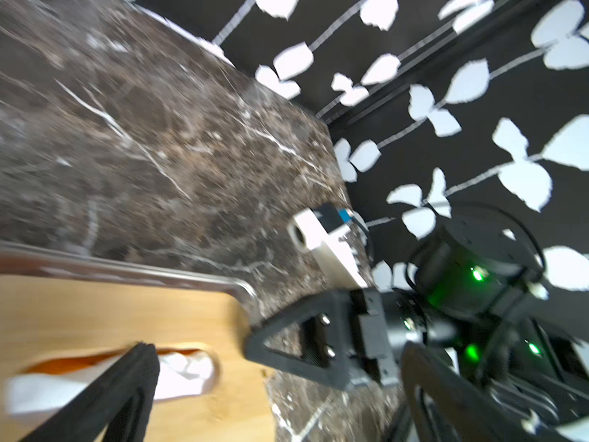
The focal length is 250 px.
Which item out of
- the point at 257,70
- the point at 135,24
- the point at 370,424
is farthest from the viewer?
the point at 257,70

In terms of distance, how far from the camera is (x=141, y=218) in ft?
0.859

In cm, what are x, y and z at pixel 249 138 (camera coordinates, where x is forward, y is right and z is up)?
(45.8, -8.5, 14.5)

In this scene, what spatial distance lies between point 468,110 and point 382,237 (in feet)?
1.224

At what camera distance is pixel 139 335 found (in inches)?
5.92

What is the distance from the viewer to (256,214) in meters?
0.408

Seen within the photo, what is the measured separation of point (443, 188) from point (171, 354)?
71.7 centimetres

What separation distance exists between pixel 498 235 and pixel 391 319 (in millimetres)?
107

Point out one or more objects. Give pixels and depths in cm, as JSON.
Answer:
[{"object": "white sheet", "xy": [182, 370], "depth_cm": 15.5}]

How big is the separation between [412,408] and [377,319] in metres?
0.101

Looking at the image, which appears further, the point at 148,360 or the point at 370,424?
the point at 370,424

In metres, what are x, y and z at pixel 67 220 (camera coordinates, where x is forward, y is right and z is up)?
(0.210, -0.204, 0.001)

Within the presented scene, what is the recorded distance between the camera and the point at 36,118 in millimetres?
213

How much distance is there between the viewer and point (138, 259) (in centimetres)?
24.7

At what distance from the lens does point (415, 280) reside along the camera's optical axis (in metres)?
0.234

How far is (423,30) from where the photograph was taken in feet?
1.936

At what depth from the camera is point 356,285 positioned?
237 millimetres
